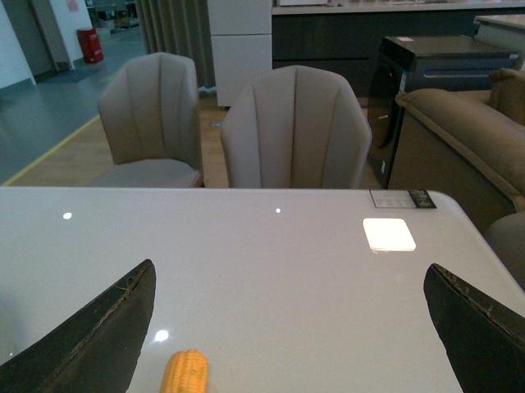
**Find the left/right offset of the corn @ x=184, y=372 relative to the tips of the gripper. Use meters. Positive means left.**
+0.095

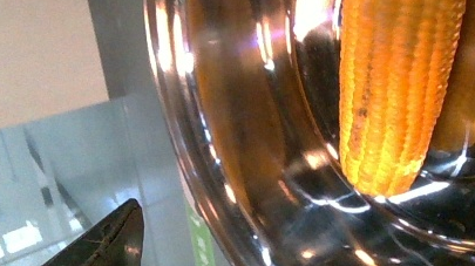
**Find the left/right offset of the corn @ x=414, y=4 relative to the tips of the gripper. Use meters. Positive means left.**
-0.034

